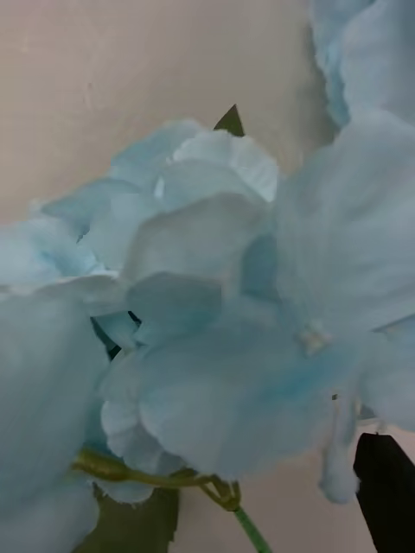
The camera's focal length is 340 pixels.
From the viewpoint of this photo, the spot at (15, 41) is 4 inches away.
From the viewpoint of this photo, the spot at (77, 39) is 4 inches away.
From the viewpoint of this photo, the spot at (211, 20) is 5 inches away.
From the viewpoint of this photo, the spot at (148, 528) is 5 inches away.
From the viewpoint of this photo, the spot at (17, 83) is 4 inches away.
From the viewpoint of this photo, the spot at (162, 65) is 5 inches away.
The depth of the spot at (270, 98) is 5 inches.
